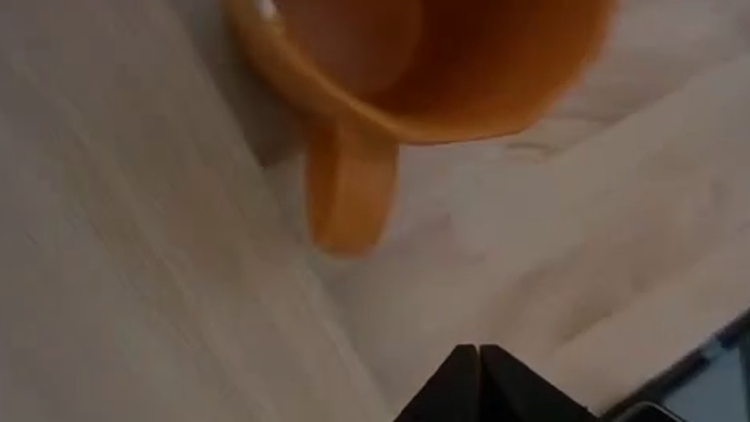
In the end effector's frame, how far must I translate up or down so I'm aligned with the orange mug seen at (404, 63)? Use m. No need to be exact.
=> Go 0.07 m up.
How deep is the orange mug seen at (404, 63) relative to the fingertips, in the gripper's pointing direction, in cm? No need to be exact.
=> The orange mug seen at (404, 63): 11 cm.
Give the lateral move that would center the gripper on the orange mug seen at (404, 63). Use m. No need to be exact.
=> That's 0.02 m to the left.
